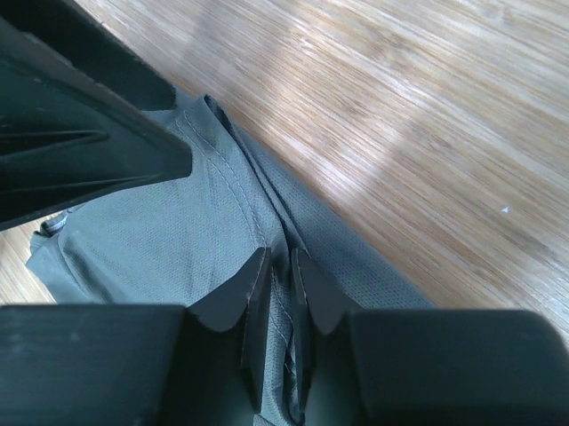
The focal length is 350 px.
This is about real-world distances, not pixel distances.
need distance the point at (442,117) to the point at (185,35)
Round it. around 14 cm
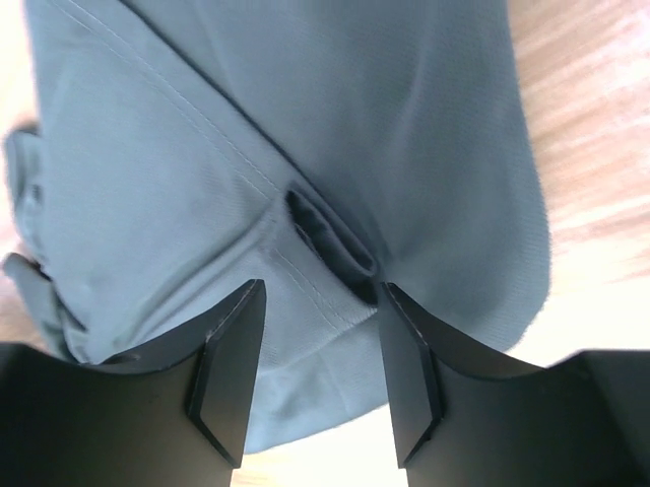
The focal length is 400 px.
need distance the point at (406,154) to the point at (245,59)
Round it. around 7 cm
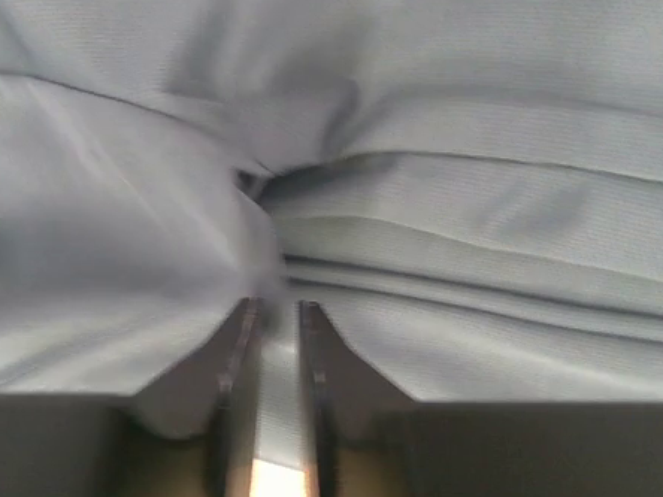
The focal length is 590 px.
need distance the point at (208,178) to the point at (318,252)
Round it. around 4 cm
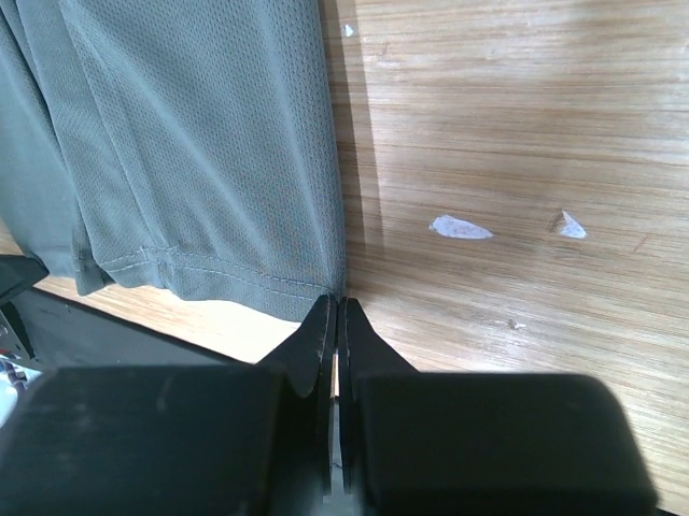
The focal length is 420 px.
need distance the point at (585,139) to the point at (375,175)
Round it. around 6 cm
